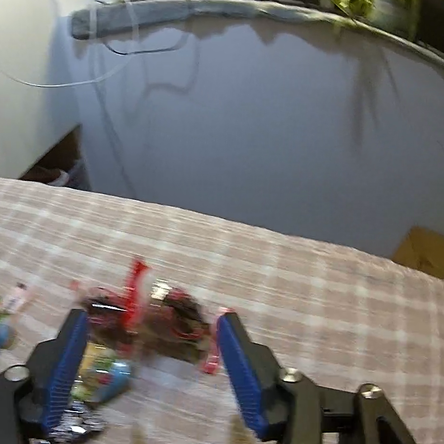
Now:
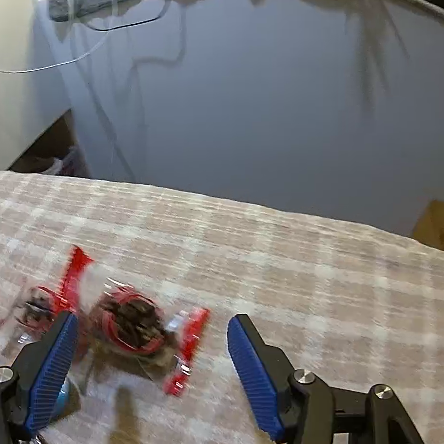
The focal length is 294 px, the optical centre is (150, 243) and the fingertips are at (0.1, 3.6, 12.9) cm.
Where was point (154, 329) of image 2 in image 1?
[196, 321]
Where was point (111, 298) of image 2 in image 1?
[165, 296]
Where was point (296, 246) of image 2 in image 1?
[297, 262]
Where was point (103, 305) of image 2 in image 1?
[161, 302]
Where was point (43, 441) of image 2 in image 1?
[98, 419]
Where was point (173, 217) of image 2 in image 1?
[199, 236]
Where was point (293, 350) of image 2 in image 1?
[296, 339]
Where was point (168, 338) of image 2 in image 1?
[205, 328]
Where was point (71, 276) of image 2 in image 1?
[134, 279]
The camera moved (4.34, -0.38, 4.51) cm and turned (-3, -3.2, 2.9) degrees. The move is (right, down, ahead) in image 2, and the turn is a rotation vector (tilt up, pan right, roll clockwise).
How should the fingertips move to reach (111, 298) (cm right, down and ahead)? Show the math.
Same point in image 1: (165, 296)
Lens distortion: small
Without the rotation = (165, 296) rotated by (3, 3.2, -2.9) degrees = (184, 279)
Shift in x = 184 - 111 = 73 px
Pixels from centre = 184 - 150 = 34 px
Depth = (focal length · move right - pixels from centre · move ahead) / shift = (294 · 4.34 - 34 · 4.51) / 73 = (1275.96 - 153.34) / 73 = 1122.62 / 73 = 15.4 cm
Right of the camera = (x - centre x) · depth / focal length = (111 - 150) · 15.4 / 294 = -2.0 cm
Down from the camera = (y - centre y) · depth / focal length = (298 - 243) · 15.4 / 294 = 2.9 cm
Offset = (right, down, depth) - fingertips = (-2.0, 2.9, 15.4) - (0.1, 3.6, 12.9) = (-2.1, -0.7, 2.5) cm
Between the fingers? no
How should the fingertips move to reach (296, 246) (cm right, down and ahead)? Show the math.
Same point in image 1: (297, 262)
Lens distortion: too large to triangulate
Depth by eye ≈ 18.7 cm
Right of the camera ≈ 10.3 cm
Down from the camera ≈ 0.2 cm
Offset = (right, down, depth) - fingertips = (10.3, 0.2, 18.7) - (0.1, 3.6, 12.9) = (10.2, -3.4, 5.8) cm
Between the fingers? no
